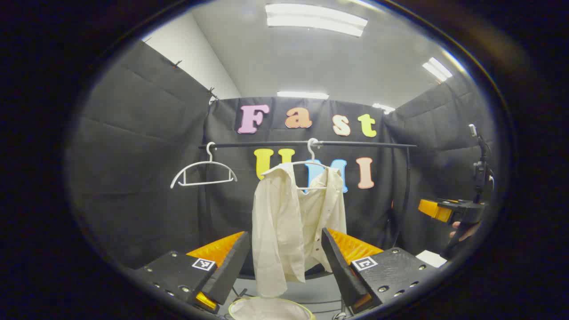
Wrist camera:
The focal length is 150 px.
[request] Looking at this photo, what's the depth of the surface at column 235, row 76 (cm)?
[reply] 218.6
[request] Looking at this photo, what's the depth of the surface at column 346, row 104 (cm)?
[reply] 113.4
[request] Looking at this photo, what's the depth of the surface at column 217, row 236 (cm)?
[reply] 101.8
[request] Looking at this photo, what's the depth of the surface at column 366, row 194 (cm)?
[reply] 112.5
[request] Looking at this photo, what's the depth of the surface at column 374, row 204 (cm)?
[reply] 109.5
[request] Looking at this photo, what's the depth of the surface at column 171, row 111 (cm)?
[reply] 81.0
